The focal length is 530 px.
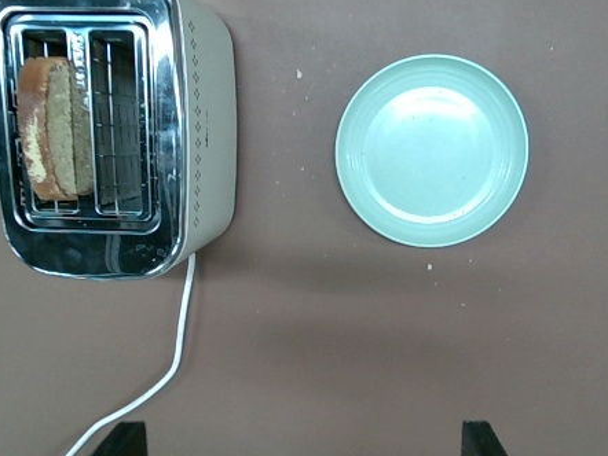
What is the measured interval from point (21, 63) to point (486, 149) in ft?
1.409

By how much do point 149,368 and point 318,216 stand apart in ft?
0.912

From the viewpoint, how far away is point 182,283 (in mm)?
626

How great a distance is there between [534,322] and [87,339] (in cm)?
52.5

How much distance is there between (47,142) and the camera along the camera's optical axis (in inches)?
14.87

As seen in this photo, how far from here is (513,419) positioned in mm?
608

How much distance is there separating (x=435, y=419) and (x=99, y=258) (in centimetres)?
42.0

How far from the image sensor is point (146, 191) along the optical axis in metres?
0.421

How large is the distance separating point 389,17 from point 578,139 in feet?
0.779

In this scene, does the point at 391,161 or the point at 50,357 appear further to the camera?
the point at 50,357

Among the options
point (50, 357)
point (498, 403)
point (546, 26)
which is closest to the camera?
point (546, 26)

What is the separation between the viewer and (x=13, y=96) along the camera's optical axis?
1.377 feet

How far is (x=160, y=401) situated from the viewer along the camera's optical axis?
25.90 inches

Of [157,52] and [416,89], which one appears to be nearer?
[157,52]

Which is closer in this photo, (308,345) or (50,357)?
(308,345)

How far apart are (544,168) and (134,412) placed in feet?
1.837

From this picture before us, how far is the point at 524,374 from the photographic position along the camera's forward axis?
0.598 metres

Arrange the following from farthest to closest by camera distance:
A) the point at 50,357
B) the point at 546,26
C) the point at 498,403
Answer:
the point at 50,357 → the point at 498,403 → the point at 546,26

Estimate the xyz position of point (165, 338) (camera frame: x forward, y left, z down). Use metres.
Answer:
(0.642, 0.163, 0.131)

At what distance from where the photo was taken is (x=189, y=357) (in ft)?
2.109

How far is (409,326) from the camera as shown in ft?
1.980

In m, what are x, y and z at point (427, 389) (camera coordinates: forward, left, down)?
(0.615, -0.145, 0.190)

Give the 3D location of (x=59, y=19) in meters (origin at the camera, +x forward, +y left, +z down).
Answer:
(0.406, 0.180, -0.154)
